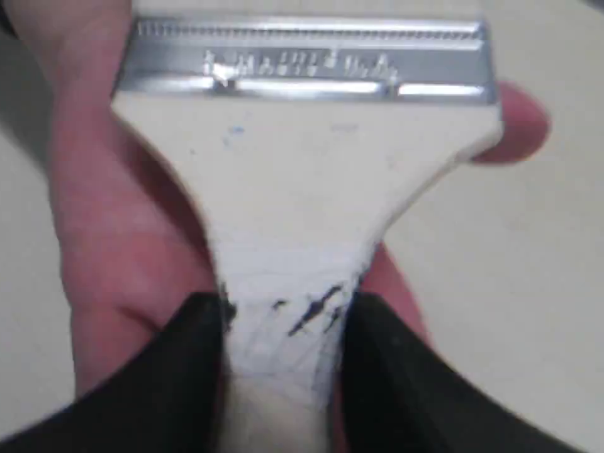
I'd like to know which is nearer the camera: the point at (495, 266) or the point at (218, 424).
Between the point at (495, 266) and the point at (218, 424), the one closer to the camera is the point at (218, 424).
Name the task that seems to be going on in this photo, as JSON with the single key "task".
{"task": "passing a paintbrush between a hand and the gripper"}
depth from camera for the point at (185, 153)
The distance between the lens and the point at (185, 153) is 4.1 in.
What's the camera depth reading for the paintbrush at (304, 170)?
Along the camera's viewing axis, the paintbrush at (304, 170) is 4.1 in out.
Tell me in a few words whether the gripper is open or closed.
Closed around the white handle
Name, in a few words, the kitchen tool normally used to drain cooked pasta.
A colander
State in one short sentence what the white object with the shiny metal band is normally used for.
It is normally used for spreading paint onto surfaces.
